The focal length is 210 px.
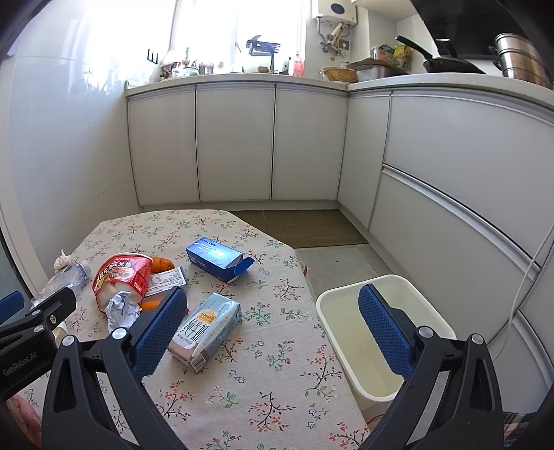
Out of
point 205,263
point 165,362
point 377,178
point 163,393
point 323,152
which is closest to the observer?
point 163,393

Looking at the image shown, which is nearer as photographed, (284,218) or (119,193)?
(119,193)

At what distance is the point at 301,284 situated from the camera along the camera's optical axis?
38.0 centimetres

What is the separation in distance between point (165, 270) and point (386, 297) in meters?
0.46

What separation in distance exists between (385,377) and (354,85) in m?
1.19

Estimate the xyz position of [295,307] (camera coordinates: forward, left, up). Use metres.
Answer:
(0.329, -0.037, -0.127)

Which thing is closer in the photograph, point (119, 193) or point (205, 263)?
point (205, 263)

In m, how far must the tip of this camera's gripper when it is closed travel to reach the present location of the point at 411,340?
0.09

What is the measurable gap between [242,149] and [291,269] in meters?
0.82

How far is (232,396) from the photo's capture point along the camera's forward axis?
195 mm

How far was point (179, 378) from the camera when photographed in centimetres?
20.6

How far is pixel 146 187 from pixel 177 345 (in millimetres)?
1100

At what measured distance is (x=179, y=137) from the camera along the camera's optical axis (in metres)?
0.95

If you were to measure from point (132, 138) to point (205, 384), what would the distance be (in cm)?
119.1

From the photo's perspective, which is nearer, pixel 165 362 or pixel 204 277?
pixel 165 362

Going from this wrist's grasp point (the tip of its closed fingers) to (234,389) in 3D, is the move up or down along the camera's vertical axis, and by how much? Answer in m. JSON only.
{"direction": "down", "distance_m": 0.160}

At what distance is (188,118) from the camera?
91.3cm

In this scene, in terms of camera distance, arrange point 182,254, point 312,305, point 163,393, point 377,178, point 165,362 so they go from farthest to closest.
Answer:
1. point 377,178
2. point 182,254
3. point 312,305
4. point 165,362
5. point 163,393

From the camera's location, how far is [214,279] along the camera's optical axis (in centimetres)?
38.2

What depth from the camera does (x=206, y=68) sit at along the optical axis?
4.054ft

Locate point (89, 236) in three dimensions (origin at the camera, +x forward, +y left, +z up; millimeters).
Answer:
(475, 565, -22)

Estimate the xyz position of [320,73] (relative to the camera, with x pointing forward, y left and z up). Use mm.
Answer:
(1310, -366, 1207)

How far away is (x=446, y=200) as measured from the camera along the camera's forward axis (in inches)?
18.36

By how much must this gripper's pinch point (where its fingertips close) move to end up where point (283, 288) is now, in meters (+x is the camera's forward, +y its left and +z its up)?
(0.240, -0.017, -0.069)

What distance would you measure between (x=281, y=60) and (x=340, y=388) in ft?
5.55

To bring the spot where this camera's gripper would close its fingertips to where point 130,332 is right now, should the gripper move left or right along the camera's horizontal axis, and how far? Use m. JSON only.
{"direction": "left", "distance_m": 0.059}

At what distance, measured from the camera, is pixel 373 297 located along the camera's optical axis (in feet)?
0.31
